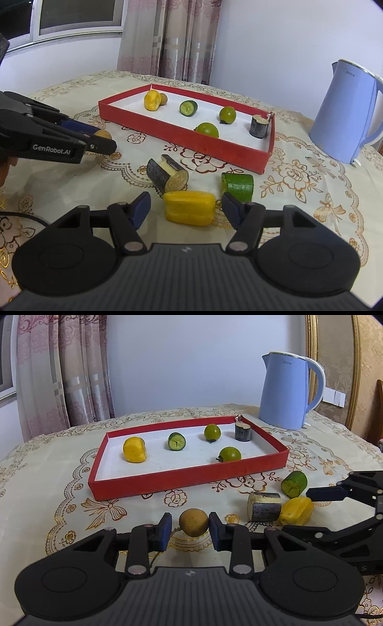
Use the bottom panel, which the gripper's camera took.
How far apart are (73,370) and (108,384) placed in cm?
45.4

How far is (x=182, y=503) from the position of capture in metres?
0.23

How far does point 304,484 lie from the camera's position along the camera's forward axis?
0.723 ft

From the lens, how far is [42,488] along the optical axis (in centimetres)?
24.7

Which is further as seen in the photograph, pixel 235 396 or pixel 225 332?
pixel 235 396

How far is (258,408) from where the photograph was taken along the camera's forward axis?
633 millimetres

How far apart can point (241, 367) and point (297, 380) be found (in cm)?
68.3

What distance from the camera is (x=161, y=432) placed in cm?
38.4

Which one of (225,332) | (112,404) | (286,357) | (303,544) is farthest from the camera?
(112,404)

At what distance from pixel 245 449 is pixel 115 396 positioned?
116.6 centimetres

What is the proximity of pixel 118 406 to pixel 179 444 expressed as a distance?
1096mm

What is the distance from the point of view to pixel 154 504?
0.740ft

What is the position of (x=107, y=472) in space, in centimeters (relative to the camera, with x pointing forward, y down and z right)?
(28.3, -0.3, -14.1)

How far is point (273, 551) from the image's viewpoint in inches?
2.71

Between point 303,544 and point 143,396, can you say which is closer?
point 303,544

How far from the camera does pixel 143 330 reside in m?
0.87

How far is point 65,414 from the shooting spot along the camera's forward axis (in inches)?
26.58

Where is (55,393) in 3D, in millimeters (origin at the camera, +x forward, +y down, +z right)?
(591, -375, -627)

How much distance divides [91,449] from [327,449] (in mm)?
579

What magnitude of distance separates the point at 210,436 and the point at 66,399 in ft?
2.55

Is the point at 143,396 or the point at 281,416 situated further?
the point at 143,396

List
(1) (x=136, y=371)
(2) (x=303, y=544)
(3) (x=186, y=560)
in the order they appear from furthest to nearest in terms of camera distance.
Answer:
(1) (x=136, y=371) → (3) (x=186, y=560) → (2) (x=303, y=544)

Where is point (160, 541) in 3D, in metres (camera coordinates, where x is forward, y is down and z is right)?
(0.096, 0.039, -0.017)
